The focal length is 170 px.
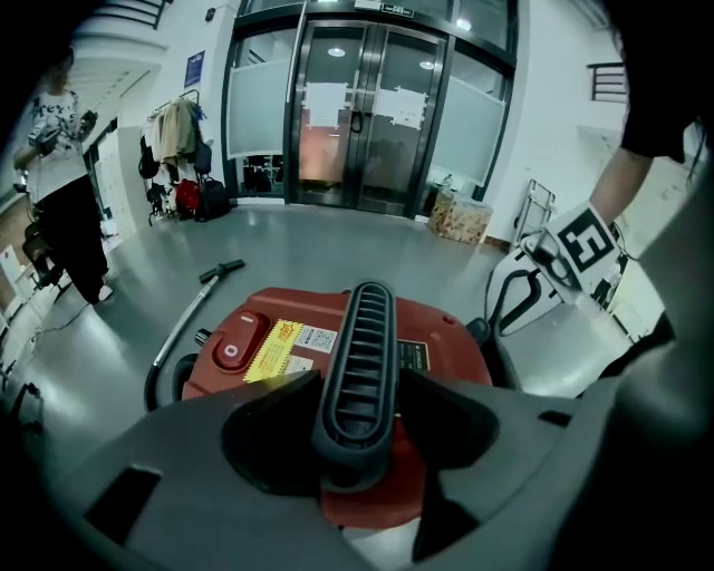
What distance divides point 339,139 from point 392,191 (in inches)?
36.19

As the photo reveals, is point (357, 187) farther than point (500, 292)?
Yes

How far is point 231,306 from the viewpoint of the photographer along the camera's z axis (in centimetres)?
66.6

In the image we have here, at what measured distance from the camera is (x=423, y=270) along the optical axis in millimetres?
1162

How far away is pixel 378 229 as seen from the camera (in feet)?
5.578

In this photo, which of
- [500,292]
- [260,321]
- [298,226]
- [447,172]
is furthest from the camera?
[447,172]

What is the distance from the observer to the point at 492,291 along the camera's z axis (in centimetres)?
20.1

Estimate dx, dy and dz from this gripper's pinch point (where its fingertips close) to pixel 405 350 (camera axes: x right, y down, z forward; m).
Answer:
(0.028, 0.001, 0.022)

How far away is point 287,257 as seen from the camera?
104.6cm

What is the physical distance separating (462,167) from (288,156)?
222.8 centimetres

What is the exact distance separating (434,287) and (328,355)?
101.9 cm

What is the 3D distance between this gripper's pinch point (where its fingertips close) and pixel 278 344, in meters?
0.078

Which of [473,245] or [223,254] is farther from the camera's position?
[473,245]

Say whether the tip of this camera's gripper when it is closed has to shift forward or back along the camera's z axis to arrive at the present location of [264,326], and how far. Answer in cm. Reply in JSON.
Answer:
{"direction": "forward", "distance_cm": 2.4}

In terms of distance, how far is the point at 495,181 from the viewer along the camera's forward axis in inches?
64.52

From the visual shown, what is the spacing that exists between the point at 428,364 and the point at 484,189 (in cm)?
273.9

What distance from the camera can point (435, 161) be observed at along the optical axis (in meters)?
1.731

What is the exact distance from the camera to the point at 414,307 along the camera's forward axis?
17.2cm

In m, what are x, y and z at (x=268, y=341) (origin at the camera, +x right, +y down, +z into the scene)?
(-0.078, 0.047, 0.125)

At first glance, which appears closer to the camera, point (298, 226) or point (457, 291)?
point (457, 291)

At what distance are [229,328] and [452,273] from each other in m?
1.350

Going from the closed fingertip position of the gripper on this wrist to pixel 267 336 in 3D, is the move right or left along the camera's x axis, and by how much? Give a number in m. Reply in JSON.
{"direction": "left", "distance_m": 0.089}

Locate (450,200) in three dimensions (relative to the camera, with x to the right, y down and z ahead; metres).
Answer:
(0.985, -0.954, 1.639)

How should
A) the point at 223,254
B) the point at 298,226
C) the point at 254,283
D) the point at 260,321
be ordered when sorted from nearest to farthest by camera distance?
the point at 260,321, the point at 254,283, the point at 223,254, the point at 298,226

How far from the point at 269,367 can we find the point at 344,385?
71mm

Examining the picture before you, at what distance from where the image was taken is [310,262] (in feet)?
3.384

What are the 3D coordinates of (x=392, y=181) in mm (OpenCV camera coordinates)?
(387, -1340, 1942)
